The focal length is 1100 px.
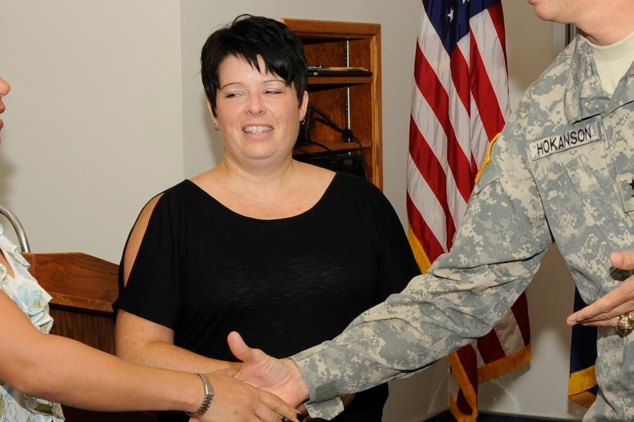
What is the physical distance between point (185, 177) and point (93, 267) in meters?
0.85

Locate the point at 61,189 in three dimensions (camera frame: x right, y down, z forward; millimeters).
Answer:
(-768, -64, 3318)

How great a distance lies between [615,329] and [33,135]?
211cm

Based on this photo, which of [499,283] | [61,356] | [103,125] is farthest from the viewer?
[103,125]

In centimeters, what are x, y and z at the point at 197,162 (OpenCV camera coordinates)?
(-35, -14, 320)

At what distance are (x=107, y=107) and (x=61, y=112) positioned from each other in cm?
17

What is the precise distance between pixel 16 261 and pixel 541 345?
312 centimetres

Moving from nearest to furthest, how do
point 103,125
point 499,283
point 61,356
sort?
1. point 61,356
2. point 499,283
3. point 103,125

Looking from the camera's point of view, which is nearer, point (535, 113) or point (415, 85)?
point (535, 113)

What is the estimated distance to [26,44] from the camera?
3339mm

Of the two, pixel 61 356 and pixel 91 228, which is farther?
pixel 91 228

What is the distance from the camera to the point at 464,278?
2.00m

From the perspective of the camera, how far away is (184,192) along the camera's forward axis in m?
2.17

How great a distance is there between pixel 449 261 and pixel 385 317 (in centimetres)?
16

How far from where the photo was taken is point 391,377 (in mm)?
2072

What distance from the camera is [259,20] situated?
229cm

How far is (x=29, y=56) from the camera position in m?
3.34

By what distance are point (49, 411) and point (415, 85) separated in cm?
232

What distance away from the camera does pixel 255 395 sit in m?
1.93

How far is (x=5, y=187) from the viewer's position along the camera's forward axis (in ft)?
11.2

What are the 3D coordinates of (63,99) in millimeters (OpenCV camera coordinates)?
(-753, -332, 3297)

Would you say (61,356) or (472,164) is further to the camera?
(472,164)

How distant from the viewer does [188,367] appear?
80.3 inches
